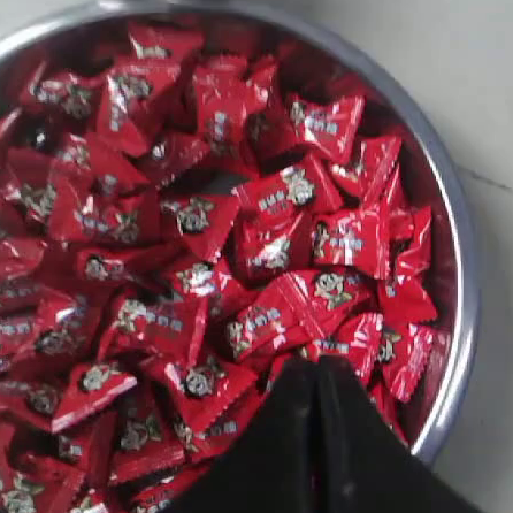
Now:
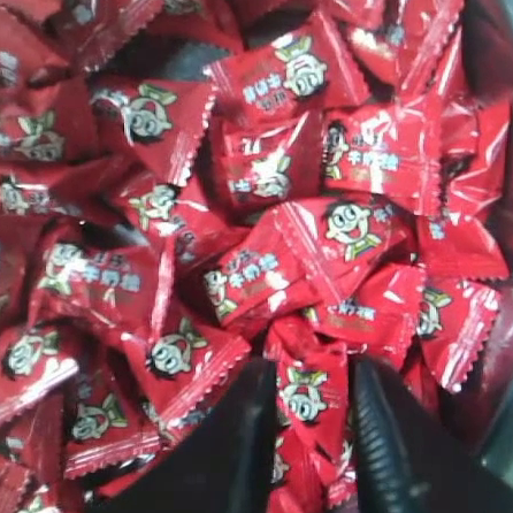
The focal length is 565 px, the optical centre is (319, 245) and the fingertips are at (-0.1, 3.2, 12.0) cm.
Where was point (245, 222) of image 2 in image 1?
[257, 288]
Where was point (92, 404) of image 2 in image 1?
[137, 421]
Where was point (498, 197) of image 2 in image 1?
[428, 265]
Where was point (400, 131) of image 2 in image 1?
[363, 225]
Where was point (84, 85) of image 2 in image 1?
[156, 196]
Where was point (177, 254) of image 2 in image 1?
[209, 308]
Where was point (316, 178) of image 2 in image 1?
[307, 257]
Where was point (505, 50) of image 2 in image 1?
[425, 175]
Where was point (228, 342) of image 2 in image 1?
[241, 373]
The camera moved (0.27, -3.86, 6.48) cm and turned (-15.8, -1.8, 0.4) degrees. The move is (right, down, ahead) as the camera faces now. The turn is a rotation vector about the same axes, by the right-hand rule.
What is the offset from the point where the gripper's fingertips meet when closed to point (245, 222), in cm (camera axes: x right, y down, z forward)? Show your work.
Same point in image 1: (257, 288)
Lens distortion: small
Without the rotation = (257, 288) rotated by (15.8, 1.8, -0.4) degrees = (274, 131)
Disparity in y = 131 - 222 = -91 px
Pixels from centre = 131 - 245 = -114 px
Depth = (focal length * move down - pixels from centre * move ahead) / disparity = (565 * (-3.86) - (-114) * 6.48) / (-91) = (-2180.9 - (-738.72)) / (-91) = -1442.18 / (-91) = 15.8 cm
Right of the camera = (x - centre x) * depth / focal length = (245 - 319) * 15.8 / 565 = -2.1 cm
Down from the camera = (y - centre y) * depth / focal length = (222 - 245) * 15.8 / 565 = -0.6 cm
Offset = (right, down, depth) - fingertips = (-2.1, -0.6, 15.8) - (-0.1, 3.2, 12.0) = (-2.0, -3.8, 3.8) cm
Between the fingers? no
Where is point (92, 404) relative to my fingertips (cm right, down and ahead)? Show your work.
Same point in image 1: (137, 421)
Lens distortion: small
Without the rotation = (137, 421) rotated by (15.8, 1.8, -0.4) degrees = (165, 260)
Disparity in y = 260 - 404 = -144 px
Pixels from centre = 260 - 245 = 15 px
Depth = (focal length * move down - pixels from centre * move ahead) / disparity = (565 * (-3.86) - 15 * 6.48) / (-144) = (-2180.9 - 97.2) / (-144) = -2278.1 / (-144) = 15.8 cm
Right of the camera = (x - centre x) * depth / focal length = (92 - 319) * 15.8 / 565 = -6.3 cm
Down from the camera = (y - centre y) * depth / focal length = (404 - 245) * 15.8 / 565 = 4.4 cm
Offset = (right, down, depth) - fingertips = (-6.3, 4.4, 15.8) - (-0.1, 3.2, 12.0) = (-6.2, 1.2, 3.8) cm
Between the fingers? no
